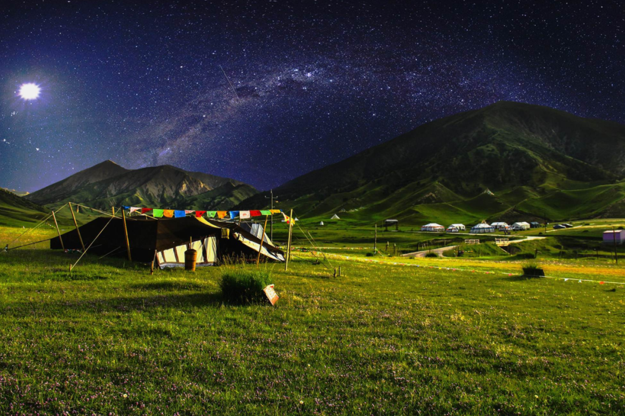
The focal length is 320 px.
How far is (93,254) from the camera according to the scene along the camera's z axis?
23.8m

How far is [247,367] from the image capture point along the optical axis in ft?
22.2

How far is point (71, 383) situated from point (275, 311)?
21.6 ft

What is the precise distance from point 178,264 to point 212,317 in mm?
13932

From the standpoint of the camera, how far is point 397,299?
1492 cm

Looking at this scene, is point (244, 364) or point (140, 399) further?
point (244, 364)

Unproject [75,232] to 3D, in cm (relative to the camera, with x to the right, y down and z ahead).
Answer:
(-1930, 201, 2626)

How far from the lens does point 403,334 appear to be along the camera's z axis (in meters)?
9.41

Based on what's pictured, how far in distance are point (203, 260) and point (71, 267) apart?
28.0ft

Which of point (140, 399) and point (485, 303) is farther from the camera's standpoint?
point (485, 303)

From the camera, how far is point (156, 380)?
20.0ft

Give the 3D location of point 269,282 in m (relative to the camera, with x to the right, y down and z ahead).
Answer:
(-1.81, 3.14, 13.51)

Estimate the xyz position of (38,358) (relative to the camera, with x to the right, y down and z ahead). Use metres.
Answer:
(-5.76, 3.18, 6.78)

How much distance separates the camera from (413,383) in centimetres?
630

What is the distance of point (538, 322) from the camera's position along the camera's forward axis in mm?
11595

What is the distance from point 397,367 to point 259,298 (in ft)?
23.3

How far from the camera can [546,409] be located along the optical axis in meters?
5.57

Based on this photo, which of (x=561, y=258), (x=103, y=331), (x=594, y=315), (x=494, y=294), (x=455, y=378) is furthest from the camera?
(x=561, y=258)

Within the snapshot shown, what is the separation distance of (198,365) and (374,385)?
3.59 m

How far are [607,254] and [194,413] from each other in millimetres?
89859

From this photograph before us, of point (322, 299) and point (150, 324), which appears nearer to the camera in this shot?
point (150, 324)

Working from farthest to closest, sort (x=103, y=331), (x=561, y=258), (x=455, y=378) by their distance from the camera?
1. (x=561, y=258)
2. (x=103, y=331)
3. (x=455, y=378)

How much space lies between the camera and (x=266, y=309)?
11.7 metres
